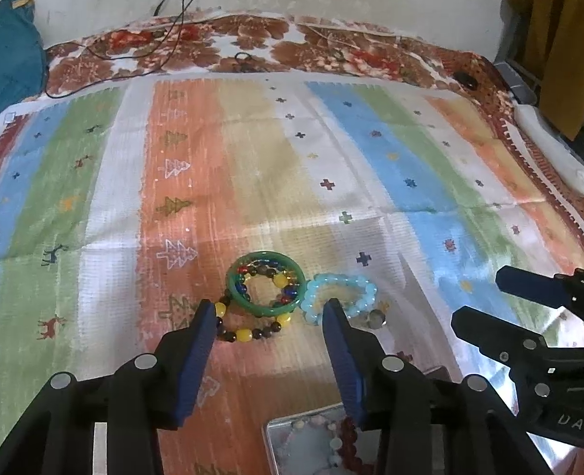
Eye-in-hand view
<question>Identify the one closer to the camera: the striped cloth at (263, 168) or the floral bedspread at (243, 43).</question>
<answer>The striped cloth</answer>
<question>Please tell me the depth of the point at (120, 241) as seen from the camera. (in cm)</question>
<answer>Roughly 27.4 cm</answer>
<question>Judge whether the point at (145, 90) lies more than 100 cm away from the camera. True or false?</question>
<answer>False</answer>
<question>Looking at this photo, what's the depth of the point at (115, 125) (cm)?</question>
<answer>Roughly 38.8 cm</answer>
<question>Work out how much farther the point at (158, 16) lies from the camera than the point at (435, 302) does. (in cm)</question>
<answer>Roughly 33.0 cm</answer>
<question>How far off is the point at (384, 390) from whoever took this picture (cm)?</question>
<answer>Roughly 7.1 cm</answer>
<question>Guess how far the point at (244, 325) is from the lens. (in cm)</question>
<answer>Roughly 25.3 cm</answer>
